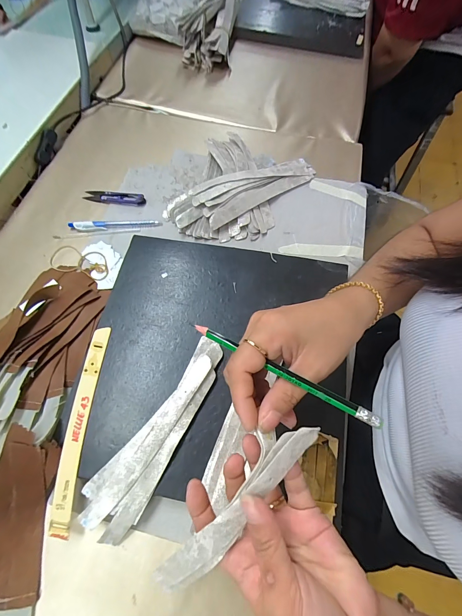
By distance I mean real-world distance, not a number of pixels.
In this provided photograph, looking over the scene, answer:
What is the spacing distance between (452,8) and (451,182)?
3.540 feet

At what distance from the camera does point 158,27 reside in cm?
61.6

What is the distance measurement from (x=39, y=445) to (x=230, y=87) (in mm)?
684

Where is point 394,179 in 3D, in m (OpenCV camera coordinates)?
(0.755, -0.592, 1.344)

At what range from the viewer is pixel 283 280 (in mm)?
388

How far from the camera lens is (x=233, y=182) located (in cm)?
44.6

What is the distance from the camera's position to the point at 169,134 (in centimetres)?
53.8

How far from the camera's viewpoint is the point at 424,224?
0.34 metres

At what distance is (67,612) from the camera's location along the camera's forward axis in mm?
270

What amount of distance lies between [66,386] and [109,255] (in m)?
0.19

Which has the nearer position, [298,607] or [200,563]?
[298,607]

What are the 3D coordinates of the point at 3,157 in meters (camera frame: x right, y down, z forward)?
(-0.459, -0.303, 0.588)

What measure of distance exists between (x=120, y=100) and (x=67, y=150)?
0.15 metres

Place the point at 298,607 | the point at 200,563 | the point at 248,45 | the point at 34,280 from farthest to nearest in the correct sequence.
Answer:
the point at 248,45 > the point at 34,280 > the point at 200,563 > the point at 298,607

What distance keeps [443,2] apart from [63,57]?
79.2 cm

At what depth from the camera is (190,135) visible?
0.54 metres

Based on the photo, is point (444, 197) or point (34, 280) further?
point (444, 197)

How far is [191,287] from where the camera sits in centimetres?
38.3

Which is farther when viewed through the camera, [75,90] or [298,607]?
[75,90]

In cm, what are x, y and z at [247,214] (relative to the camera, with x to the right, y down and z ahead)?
(2.5, -14.0, 43.8)

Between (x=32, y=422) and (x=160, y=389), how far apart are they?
0.14 m

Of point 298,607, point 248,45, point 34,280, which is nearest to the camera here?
point 298,607

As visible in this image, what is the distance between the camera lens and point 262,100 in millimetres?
573
